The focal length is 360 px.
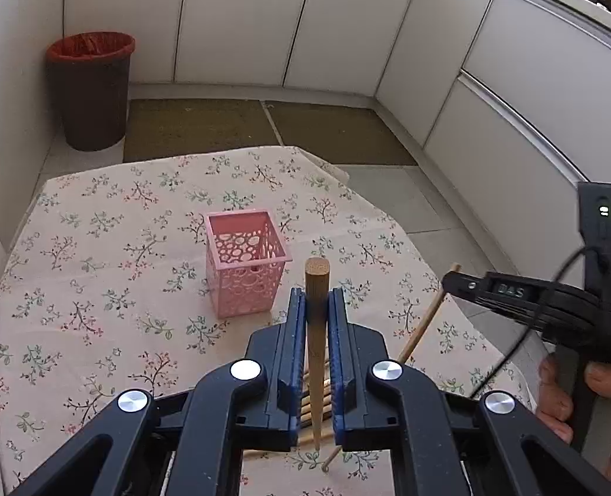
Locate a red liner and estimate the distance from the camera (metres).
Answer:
[90, 47], 0.831 metres

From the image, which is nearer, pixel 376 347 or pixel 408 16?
pixel 376 347

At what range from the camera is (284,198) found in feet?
1.879

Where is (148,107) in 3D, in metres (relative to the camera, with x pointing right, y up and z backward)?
(-0.554, 0.475, -1.113)

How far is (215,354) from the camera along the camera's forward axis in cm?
38.2

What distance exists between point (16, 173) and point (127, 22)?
1.964 ft

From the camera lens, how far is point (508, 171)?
861mm

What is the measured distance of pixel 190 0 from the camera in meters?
0.899

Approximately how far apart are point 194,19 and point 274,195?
81.1 centimetres

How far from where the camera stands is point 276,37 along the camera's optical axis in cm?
109.4

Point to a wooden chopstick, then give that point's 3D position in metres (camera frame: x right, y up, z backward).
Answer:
(317,292), at (0.004, -0.014, -0.114)

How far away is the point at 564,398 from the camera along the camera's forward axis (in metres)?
0.168

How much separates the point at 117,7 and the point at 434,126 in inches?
44.05

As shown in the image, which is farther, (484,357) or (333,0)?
(333,0)

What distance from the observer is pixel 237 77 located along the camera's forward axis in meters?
1.182

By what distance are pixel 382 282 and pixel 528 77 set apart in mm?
710

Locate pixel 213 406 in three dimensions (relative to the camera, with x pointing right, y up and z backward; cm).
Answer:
(-1.9, -3.3, -6.7)

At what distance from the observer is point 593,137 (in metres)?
0.600

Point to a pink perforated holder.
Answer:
(246, 262)

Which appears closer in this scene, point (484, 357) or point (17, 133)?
point (484, 357)
